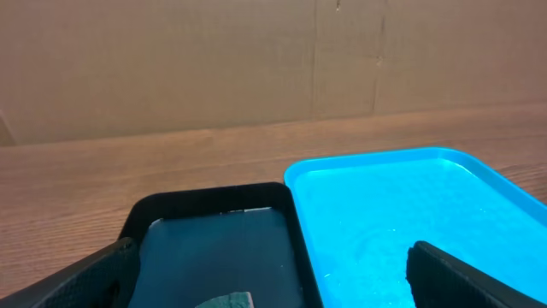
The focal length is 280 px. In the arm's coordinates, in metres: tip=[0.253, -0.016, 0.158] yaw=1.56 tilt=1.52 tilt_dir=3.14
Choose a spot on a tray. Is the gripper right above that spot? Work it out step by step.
Tray: pixel (385, 200)
Where the gripper would land: below the image
Error right in the image ≈ 0.145 m
Error up in the image ≈ 0.231 m
Image right, in the arm's axes = (cos(yaw), sin(yaw)) = (cos(1.56), sin(1.56)) = (0.011, 1.000)
Image up, in the arm's axes = (-sin(yaw), cos(yaw)) = (-1.000, 0.011)
Move = error right · image right + error up · image up = 0.145 · (0.011, 1.000) + 0.231 · (-1.000, 0.011) = (-0.229, 0.148) m
New position = tip + move = (0.253, -0.016) + (-0.229, 0.148) = (0.024, 0.132) m
Distance to move = √((-0.229)² + 0.148²) = 0.273 m
Lined up (within 0.02 m)? 0.273 ≥ 0.02, so no
